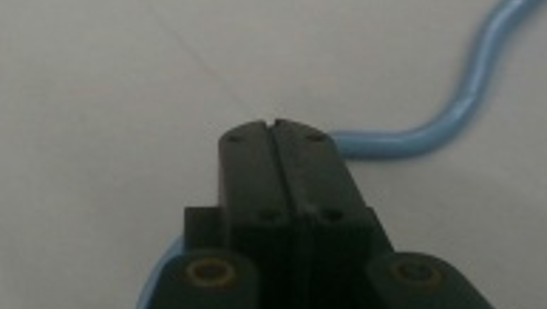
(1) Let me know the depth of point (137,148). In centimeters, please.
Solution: 12.5 cm.
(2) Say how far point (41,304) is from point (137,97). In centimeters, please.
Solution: 4.8 cm.
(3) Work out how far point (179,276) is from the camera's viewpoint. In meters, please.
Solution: 0.069 m.
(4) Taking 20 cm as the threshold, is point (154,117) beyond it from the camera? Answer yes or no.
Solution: No.
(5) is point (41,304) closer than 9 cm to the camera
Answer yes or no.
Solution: No.
